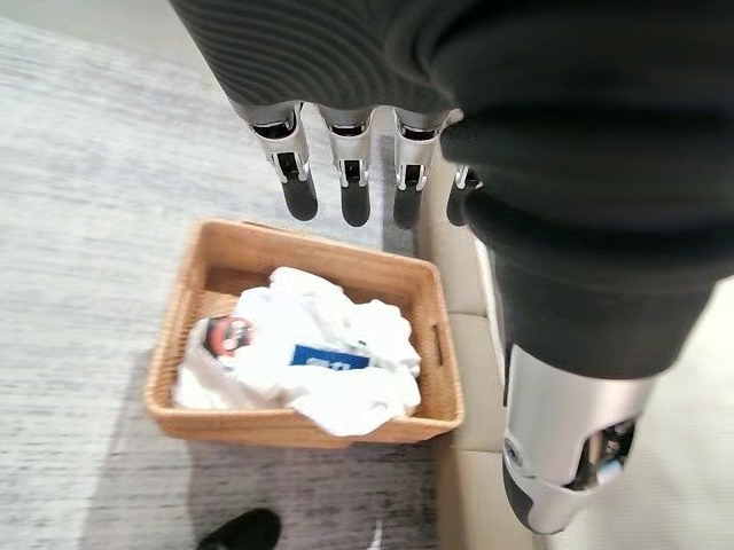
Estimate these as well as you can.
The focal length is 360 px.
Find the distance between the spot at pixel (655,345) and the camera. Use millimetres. The camera is 62 mm from the spot at pixel (655,345).
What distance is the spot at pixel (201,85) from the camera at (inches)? 36.8 in.
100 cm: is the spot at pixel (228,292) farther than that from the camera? nope
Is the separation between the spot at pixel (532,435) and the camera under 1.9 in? nope
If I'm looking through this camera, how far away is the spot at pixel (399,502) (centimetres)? It's about 60.1 cm away.
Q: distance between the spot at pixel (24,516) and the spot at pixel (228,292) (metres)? 0.384 m or so.
